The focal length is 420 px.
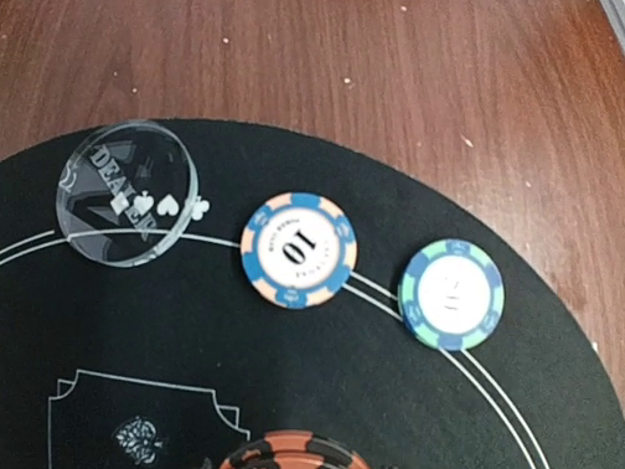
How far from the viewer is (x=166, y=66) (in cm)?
17.7

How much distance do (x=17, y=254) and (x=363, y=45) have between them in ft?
0.600

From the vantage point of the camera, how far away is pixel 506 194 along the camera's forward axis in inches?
6.45

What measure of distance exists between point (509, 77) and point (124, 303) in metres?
0.198

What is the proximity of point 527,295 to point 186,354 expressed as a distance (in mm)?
135

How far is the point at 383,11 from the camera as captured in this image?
185mm

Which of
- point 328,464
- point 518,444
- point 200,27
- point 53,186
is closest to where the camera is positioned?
point 328,464

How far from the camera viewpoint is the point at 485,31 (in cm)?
18.4

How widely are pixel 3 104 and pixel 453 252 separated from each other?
231 millimetres

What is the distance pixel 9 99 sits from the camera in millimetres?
175

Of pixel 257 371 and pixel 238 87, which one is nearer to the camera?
pixel 257 371

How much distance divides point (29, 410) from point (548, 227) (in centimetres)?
23.6

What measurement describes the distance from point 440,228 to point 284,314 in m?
0.068

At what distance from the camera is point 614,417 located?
140mm

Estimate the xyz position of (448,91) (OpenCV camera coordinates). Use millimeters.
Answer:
(61, -65, 175)

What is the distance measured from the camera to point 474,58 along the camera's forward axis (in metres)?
0.180

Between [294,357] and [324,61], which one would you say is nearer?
[294,357]

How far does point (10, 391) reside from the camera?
0.459 feet

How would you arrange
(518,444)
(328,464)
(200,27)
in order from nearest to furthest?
(328,464), (518,444), (200,27)

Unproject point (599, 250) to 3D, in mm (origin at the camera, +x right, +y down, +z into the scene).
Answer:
(130, 4, 159)

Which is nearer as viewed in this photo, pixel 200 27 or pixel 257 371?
pixel 257 371

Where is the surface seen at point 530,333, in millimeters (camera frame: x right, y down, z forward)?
(87, 37, 148)

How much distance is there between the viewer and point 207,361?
0.476 ft
